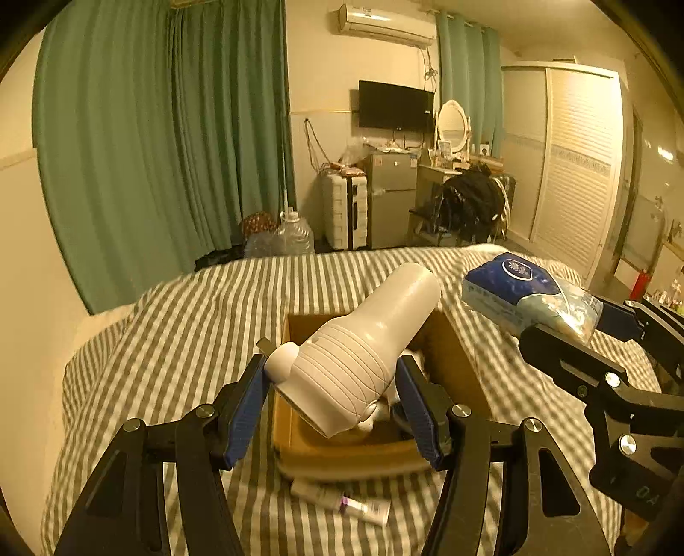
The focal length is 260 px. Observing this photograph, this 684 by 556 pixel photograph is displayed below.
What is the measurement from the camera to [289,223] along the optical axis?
165.5 cm

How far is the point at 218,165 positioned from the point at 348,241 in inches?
50.47

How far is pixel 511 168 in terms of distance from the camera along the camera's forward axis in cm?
208.5

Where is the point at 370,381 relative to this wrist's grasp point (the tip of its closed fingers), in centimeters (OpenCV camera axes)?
(1.5, 0.0, -3.2)

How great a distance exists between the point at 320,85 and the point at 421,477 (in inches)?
93.95

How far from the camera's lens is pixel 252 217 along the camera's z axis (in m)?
2.096

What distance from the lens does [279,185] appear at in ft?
7.008

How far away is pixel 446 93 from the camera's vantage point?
1782 mm

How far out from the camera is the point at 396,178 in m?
1.847

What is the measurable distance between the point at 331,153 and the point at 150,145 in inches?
56.03

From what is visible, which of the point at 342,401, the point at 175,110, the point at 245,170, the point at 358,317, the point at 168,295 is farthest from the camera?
the point at 245,170

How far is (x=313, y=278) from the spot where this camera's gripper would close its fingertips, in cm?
42.2

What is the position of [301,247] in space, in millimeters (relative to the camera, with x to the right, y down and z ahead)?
(-204, -291, 1684)

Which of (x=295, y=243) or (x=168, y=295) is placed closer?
(x=168, y=295)

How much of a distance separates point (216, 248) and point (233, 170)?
2.392 ft

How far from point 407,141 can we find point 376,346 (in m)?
2.455

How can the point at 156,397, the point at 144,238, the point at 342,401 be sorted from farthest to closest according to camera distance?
the point at 144,238
the point at 156,397
the point at 342,401

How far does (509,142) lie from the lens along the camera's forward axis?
1983mm

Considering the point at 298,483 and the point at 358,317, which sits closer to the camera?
the point at 358,317

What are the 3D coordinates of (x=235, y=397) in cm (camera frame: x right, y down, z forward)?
(-3.3, 3.5, 8.0)

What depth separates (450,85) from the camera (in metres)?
1.722

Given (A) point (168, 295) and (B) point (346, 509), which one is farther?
(A) point (168, 295)

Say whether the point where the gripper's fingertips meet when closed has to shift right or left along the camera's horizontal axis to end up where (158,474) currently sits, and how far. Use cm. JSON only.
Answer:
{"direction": "left", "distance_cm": 5.4}

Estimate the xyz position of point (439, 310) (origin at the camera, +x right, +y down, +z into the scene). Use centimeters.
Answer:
(15.0, 2.5, 34.8)

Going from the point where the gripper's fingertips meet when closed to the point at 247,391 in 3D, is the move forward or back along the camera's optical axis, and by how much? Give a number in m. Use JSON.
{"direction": "back", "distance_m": 0.045}

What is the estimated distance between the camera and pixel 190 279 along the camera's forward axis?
1.471 ft

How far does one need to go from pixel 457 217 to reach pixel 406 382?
1488mm
